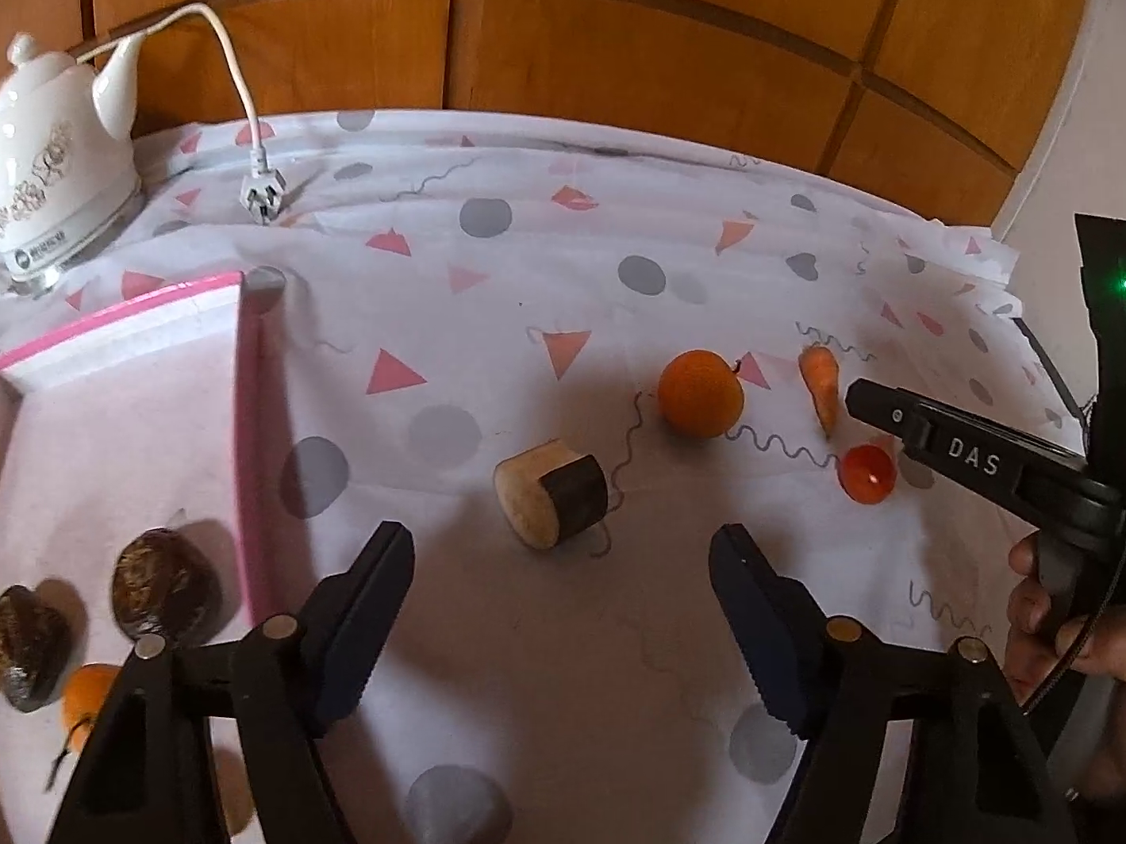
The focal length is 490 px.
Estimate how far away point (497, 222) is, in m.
0.270
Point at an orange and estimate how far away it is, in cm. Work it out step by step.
Position in the image: (698, 389)
Edges: (668, 364), (731, 426)
Size in the image = √((731 - 668)² + (426 - 364)²) = 88 px
True size ≈ 3.7 cm
Depth = focal length × true size / size in the image = 490 × 3.7 / 88 = 20.6 cm
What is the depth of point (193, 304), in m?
0.177
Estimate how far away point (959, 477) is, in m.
0.109
